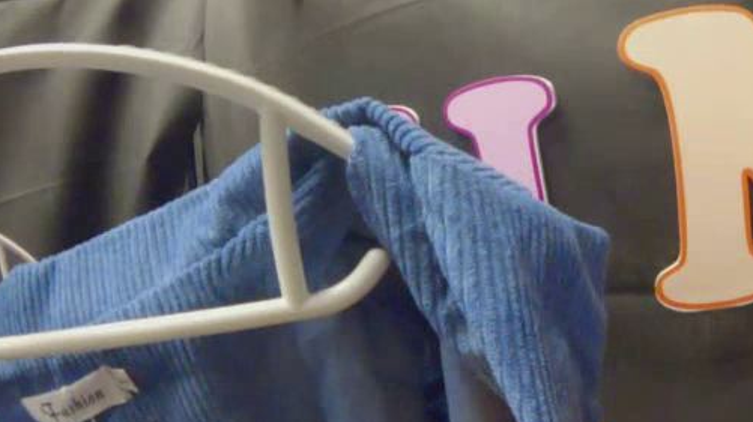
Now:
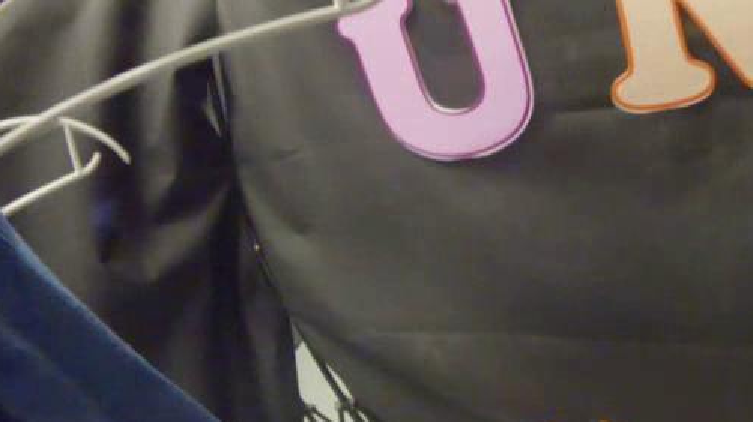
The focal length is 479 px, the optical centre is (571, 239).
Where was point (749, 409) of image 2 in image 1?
out of view
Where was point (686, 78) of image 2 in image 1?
[745, 274]
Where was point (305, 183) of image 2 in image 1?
hidden
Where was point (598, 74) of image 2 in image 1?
[639, 250]
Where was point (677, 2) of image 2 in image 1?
[748, 177]
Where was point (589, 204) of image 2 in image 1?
[612, 397]
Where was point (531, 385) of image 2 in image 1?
out of view
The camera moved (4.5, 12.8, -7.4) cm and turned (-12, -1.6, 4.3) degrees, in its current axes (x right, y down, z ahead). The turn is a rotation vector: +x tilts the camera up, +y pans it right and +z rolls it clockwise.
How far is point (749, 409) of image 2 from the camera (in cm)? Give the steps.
Match in image 1: out of view, so can't triangulate
Depth: about 63.4 cm
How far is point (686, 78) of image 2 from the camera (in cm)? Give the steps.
Match in image 1: (745, 274)
Lens distortion: too large to triangulate
Depth: about 47.7 cm
